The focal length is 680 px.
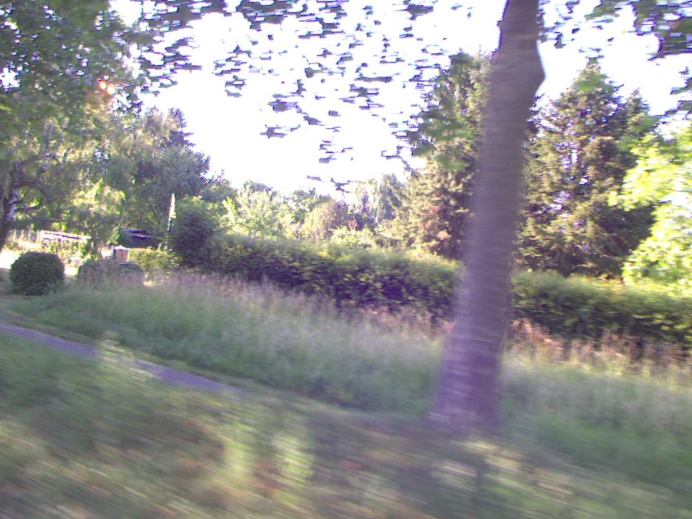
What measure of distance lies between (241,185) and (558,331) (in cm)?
6092

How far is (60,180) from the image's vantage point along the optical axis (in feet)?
96.3

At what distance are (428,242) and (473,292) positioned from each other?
35.9 meters

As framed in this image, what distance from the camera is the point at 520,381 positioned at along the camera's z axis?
46.5 ft

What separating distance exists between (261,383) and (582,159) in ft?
88.3

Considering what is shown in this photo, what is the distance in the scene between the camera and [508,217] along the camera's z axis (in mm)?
5577

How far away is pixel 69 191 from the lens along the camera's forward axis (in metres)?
27.7

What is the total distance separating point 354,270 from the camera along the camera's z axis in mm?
22335

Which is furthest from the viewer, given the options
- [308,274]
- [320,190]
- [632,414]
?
[308,274]

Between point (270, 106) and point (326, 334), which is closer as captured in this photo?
point (270, 106)

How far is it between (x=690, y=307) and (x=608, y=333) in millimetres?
2073

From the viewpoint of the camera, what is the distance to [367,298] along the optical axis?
22096 mm

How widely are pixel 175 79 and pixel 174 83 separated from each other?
8cm

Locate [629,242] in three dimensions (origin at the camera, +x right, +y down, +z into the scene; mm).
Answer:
(15167, -915, 35761)

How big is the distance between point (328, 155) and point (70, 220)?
20.7 metres

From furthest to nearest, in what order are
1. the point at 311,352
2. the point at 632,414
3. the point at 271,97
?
the point at 311,352 → the point at 632,414 → the point at 271,97

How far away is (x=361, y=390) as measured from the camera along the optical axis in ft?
42.2

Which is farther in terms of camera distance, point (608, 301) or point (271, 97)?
point (608, 301)

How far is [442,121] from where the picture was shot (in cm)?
946

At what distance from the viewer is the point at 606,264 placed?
3524cm

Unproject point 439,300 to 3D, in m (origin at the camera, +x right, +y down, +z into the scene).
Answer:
(2.85, 1.22, 20.46)

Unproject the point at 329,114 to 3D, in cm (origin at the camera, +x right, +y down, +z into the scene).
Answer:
(-23, -197, 952)

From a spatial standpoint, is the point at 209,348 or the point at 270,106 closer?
the point at 270,106
